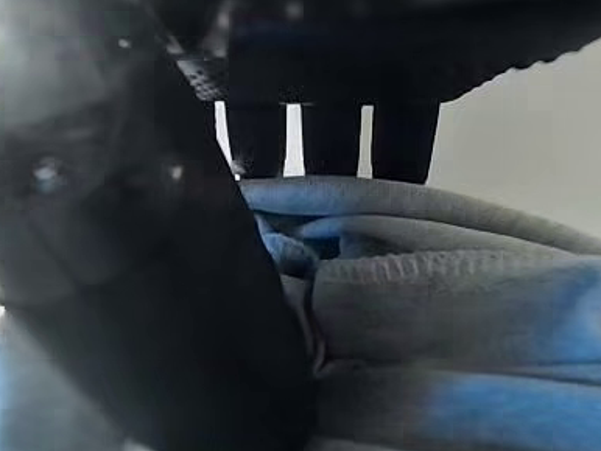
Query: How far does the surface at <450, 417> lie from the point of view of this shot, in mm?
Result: 64 mm
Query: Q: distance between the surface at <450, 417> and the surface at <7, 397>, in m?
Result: 0.059 m
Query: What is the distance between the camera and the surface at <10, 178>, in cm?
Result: 4.7 cm
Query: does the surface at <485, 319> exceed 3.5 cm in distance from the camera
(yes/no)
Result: yes
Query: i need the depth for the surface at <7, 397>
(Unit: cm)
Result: 6.0 cm
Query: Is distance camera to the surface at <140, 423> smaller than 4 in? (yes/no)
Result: yes
